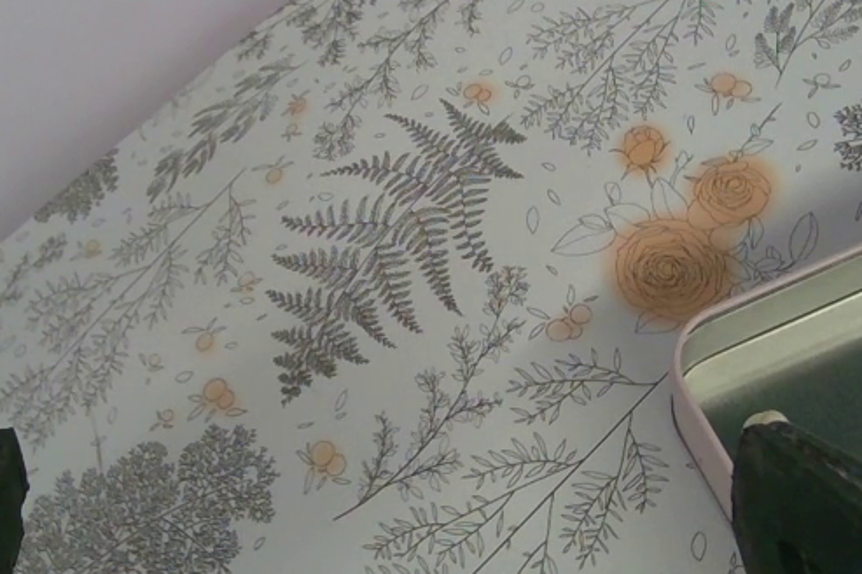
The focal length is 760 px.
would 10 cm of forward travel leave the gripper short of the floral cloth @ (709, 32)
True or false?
True

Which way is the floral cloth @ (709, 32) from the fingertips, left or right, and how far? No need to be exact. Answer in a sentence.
Lining my fingers up with the floral cloth @ (709, 32) takes a sideways move of 15 cm to the right.

